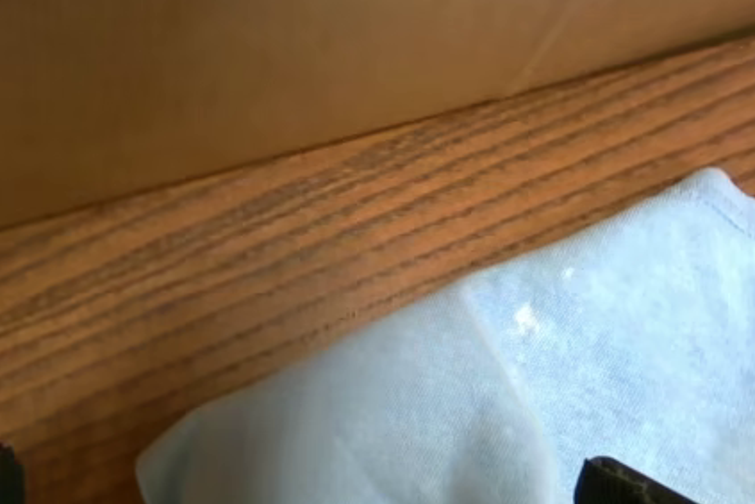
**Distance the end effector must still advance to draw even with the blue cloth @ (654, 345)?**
Around 6.6 cm to go.

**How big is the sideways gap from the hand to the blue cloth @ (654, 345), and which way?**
My estimate is 9.9 cm right.

